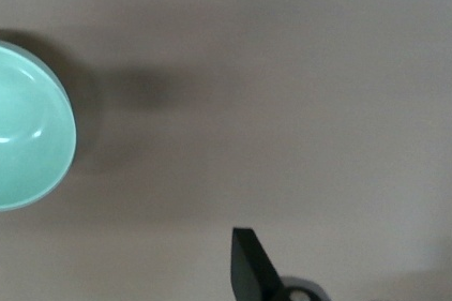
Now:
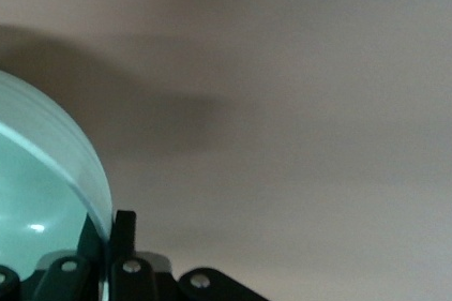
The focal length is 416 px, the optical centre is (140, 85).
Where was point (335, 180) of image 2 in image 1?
[146, 89]
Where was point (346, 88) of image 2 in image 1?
[129, 26]
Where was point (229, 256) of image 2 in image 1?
[100, 158]
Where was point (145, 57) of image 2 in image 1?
[12, 21]
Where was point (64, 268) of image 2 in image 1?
on the gripper
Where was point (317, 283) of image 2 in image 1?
[164, 173]
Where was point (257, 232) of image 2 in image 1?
[112, 136]
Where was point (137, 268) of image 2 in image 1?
on the gripper
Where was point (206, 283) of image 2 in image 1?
on the gripper
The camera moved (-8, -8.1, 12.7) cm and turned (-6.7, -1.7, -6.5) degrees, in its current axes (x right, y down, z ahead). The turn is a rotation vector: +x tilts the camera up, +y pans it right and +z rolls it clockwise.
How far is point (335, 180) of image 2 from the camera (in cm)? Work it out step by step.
Same point in image 1: (146, 89)
Lens distortion: small
Corrected for the turn = (146, 89) rotated by (6.7, 1.7, 6.5) degrees = (161, 42)
Parallax in x = 161 - 335 = -174 px
Pixels from centre = 161 - 140 = 21 px
Depth = (focal length · move right - pixels from centre · move ahead) / parallax = (416 · (-8) - 21 · 12.7) / (-174) = (-3328 - 266.7) / (-174) = -3594.7 / (-174) = 20.7 cm
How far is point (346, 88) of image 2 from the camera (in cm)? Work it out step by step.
Same point in image 1: (129, 26)
Lens distortion: small
Corrected for the turn = (129, 26) rotated by (6.7, 1.7, 6.5) degrees = (151, -25)
Parallax in x = 151 - 346 = -195 px
Pixels from centre = 151 - 140 = 11 px
Depth = (focal length · move right - pixels from centre · move ahead) / parallax = (416 · (-8) - 11 · 12.7) / (-195) = (-3328 - 139.7) / (-195) = -3467.7 / (-195) = 17.8 cm
